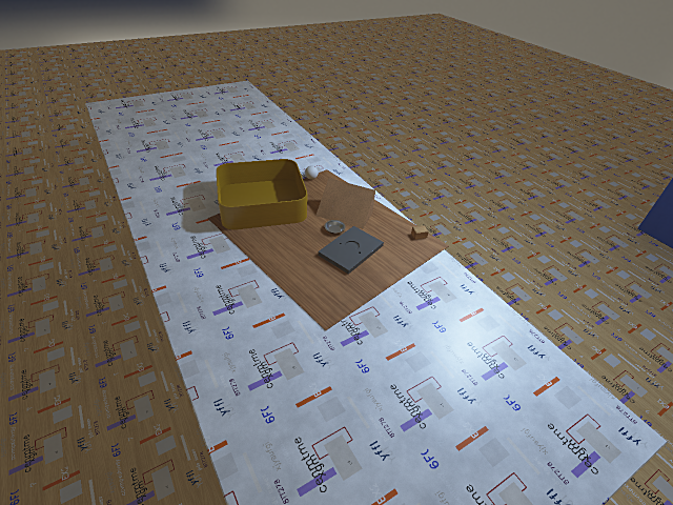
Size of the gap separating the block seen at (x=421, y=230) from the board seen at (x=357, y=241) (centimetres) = 9
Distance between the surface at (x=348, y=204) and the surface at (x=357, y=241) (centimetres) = 13
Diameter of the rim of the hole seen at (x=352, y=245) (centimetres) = 4
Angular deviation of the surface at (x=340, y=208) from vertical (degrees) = 48
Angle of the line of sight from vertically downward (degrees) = 48
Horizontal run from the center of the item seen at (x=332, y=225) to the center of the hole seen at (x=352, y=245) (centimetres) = 8
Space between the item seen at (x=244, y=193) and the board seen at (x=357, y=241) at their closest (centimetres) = 12
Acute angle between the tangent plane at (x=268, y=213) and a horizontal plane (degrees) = 90
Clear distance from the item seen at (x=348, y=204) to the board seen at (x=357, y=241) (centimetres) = 1
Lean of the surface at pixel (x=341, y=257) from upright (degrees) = 89
